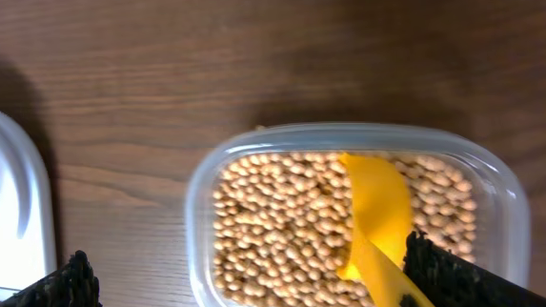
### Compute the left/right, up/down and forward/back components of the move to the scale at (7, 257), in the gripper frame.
Move the gripper 20.5 cm to the left, 11.4 cm down and 13.7 cm forward.

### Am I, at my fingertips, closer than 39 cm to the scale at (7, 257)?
yes

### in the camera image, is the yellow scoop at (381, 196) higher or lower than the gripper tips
The yellow scoop at (381, 196) is higher in the camera image.

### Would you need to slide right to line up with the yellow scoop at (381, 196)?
yes

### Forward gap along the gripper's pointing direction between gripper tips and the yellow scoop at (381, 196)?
5.0 cm from the fingertips.

